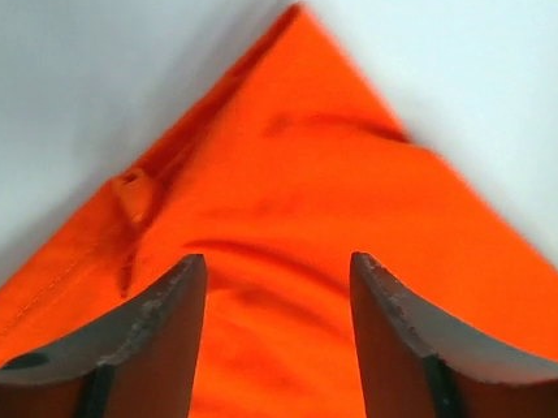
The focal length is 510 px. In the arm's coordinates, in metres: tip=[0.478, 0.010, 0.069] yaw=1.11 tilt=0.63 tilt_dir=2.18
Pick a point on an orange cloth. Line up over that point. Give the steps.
Orange cloth: pixel (286, 172)
Spot straight below the gripper: (232, 207)
Gap right in the image ≈ 0.021 m
Gap up in the image ≈ 0.012 m
Image right, in the arm's axes = (cos(yaw), sin(yaw)) = (cos(1.11), sin(1.11)) = (0.445, 0.896)
Image up, in the arm's axes = (-sin(yaw), cos(yaw)) = (-0.896, 0.445)
Move = gap right × image right + gap up × image up = 0.021 × (0.445, 0.896) + 0.012 × (-0.896, 0.445) = (-0.001, 0.024) m
Goal = tip + move = (0.478, 0.010) + (-0.001, 0.024) = (0.477, 0.034) m
Length of the move = √((-0.001)² + 0.024²) = 0.024 m
Lined up before the move (within 0.02 m)? 0.024 ≥ 0.02, so no
